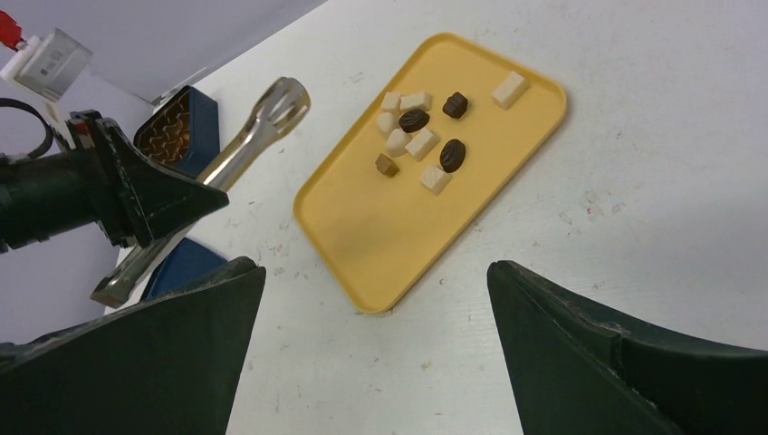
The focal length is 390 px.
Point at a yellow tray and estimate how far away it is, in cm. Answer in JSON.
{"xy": [379, 226], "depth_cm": 45.4}
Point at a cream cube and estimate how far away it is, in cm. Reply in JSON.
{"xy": [513, 86], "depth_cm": 40.1}
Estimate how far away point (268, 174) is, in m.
0.61
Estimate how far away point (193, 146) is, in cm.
65.3
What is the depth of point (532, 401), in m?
0.11
